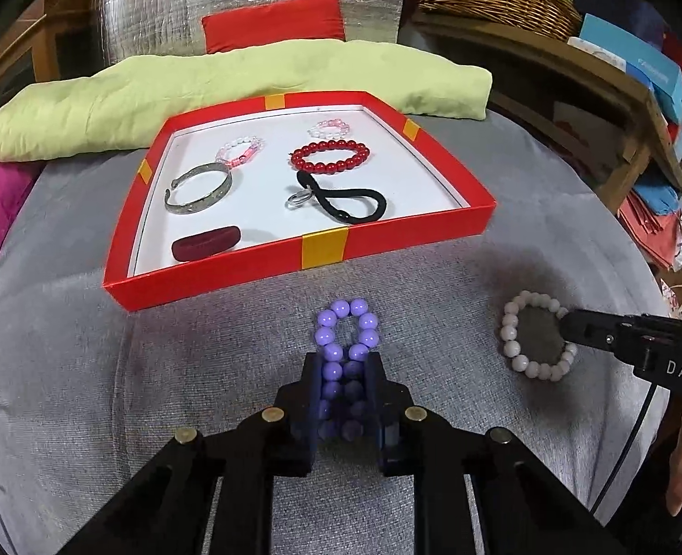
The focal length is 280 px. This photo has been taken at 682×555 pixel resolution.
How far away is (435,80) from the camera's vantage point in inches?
13.38

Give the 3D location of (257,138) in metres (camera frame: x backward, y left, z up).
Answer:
(-0.259, 0.087, 0.145)

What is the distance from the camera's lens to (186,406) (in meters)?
0.110

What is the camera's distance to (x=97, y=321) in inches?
5.16

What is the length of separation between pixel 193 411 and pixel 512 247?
0.241 m

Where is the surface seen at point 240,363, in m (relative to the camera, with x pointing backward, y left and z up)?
(-0.127, 0.049, -0.042)

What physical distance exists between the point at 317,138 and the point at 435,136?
0.167 metres

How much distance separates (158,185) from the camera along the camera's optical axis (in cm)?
21.4

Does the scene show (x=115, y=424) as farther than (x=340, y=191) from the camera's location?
No

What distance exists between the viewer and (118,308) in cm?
14.0

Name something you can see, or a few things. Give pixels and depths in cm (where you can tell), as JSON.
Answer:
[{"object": "red bead bracelet", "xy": [329, 156]}, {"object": "green cushion", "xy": [228, 87], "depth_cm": 27.4}, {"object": "silver bangle", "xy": [198, 193]}, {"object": "red cushion", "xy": [272, 19]}, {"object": "dark red band", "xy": [206, 249]}, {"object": "purple bead bracelet", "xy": [345, 329]}]

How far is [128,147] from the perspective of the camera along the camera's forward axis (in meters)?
0.260

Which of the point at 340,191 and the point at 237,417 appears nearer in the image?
the point at 237,417

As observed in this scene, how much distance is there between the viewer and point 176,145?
26.3cm

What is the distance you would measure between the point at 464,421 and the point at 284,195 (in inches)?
7.45

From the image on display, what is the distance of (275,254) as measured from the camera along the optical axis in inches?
5.79

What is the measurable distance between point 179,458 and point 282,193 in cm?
18.8
